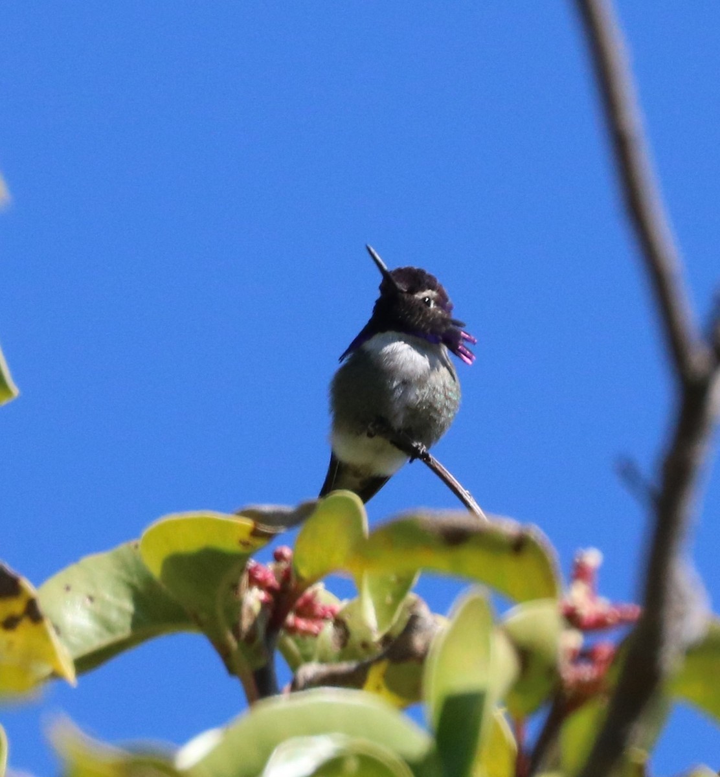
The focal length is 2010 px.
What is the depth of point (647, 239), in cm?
44.1
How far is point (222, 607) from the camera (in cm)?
55.9
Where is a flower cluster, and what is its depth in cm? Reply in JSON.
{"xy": [585, 621], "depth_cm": 51.2}
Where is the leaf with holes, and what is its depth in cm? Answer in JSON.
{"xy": [109, 606], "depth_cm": 57.1}
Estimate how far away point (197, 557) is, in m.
0.557
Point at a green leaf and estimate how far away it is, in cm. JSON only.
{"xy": [463, 552], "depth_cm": 52.8}
